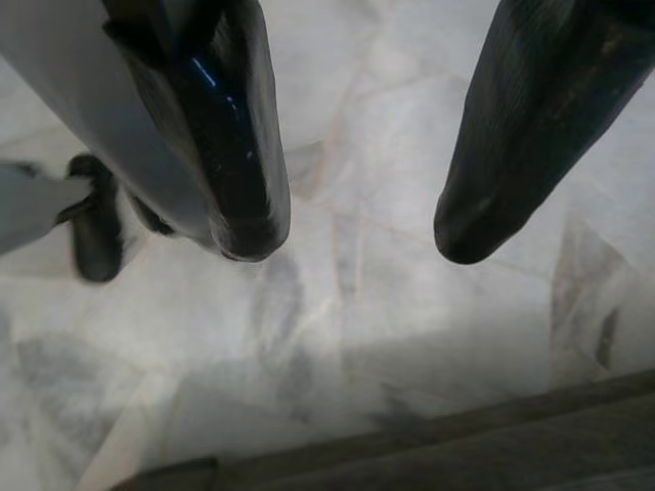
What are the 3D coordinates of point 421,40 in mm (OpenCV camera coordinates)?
(149, -345, 656)

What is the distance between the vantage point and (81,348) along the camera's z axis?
1.949 feet

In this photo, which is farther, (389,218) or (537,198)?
(389,218)

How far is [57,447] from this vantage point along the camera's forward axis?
23.04 inches

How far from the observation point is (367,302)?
63.1 centimetres

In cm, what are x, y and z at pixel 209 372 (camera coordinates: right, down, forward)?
(-18.3, 18.5, 60.8)

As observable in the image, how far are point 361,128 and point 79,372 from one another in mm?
567

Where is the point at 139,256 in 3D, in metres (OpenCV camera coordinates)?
(-0.288, 0.009, 0.606)

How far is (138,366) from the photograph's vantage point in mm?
600

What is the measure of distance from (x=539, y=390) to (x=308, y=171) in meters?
0.519

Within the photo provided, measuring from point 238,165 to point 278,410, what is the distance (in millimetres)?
613

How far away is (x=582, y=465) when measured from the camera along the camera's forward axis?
0.300m

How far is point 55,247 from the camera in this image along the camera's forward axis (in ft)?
1.958

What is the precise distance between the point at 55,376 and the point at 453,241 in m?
0.686

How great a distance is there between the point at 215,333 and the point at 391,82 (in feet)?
1.590

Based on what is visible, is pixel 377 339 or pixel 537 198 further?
pixel 377 339

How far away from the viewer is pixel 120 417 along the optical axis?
1.949 ft

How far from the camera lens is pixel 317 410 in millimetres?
618

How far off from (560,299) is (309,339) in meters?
0.420

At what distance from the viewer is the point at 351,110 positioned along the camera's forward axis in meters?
0.642
